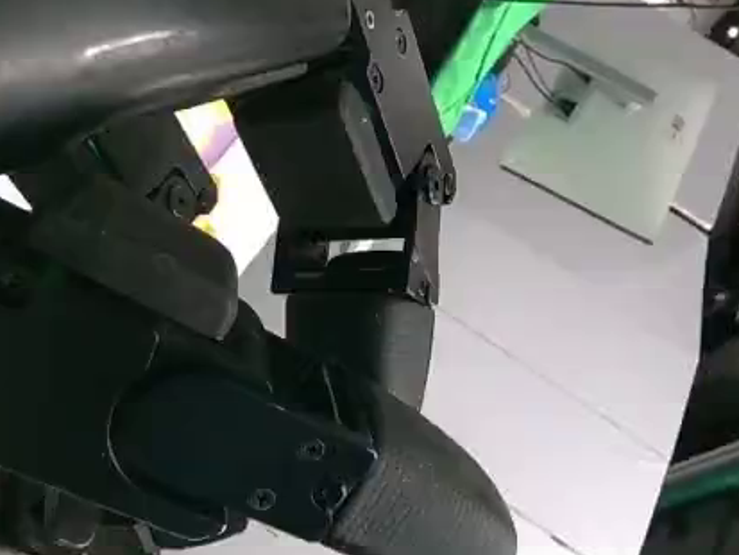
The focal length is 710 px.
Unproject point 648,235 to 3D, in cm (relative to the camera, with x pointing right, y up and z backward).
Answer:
(51.9, 7.9, -131.4)

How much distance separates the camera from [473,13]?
2.811ft

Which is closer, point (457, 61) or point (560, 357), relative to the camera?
point (457, 61)

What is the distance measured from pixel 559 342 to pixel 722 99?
1357mm

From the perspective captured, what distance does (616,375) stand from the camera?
1909 mm

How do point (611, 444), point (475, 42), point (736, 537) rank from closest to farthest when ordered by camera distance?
point (475, 42) → point (611, 444) → point (736, 537)

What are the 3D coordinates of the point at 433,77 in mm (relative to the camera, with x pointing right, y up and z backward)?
(87, 272, -943)

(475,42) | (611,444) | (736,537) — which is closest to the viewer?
(475,42)

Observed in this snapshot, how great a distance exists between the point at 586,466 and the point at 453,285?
55.3cm

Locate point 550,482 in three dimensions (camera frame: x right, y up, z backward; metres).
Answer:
(0.432, -0.492, -1.723)

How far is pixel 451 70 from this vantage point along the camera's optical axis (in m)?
0.93

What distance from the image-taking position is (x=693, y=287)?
2136 millimetres

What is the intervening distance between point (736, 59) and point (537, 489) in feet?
6.50

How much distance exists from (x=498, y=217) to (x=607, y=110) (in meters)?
0.59

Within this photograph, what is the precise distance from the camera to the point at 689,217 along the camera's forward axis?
2.28 m

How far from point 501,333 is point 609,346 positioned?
324 mm

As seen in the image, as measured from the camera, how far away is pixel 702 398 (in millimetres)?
3856

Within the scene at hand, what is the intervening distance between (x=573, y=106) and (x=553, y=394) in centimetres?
75.8

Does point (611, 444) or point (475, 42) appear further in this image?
point (611, 444)

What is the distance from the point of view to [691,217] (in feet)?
7.50

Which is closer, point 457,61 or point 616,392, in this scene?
point 457,61

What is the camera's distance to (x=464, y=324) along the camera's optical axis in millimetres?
1829

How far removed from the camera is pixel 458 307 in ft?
6.06
